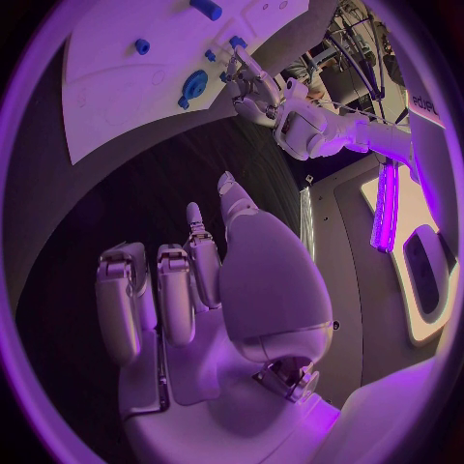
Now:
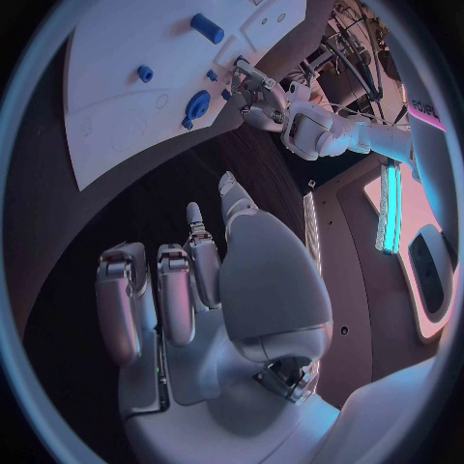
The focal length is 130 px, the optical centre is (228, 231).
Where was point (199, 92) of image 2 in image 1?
[196, 71]
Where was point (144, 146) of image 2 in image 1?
[139, 122]
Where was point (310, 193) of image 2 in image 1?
[307, 188]
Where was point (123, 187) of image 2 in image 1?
[116, 164]
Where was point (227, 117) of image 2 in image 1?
[225, 102]
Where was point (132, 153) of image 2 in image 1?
[127, 128]
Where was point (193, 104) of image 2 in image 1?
[190, 83]
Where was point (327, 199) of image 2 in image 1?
[323, 195]
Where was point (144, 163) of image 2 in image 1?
[138, 141]
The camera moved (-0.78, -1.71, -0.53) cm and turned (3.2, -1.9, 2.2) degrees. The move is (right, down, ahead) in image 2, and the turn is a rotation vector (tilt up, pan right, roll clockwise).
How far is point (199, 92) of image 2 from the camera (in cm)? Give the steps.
Match in image 1: (196, 71)
Lens distortion: too large to triangulate
Estimated depth: about 19.7 cm
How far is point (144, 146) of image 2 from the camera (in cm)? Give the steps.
Match in image 1: (139, 122)
Lens distortion: too large to triangulate
Estimated depth: about 19.4 cm
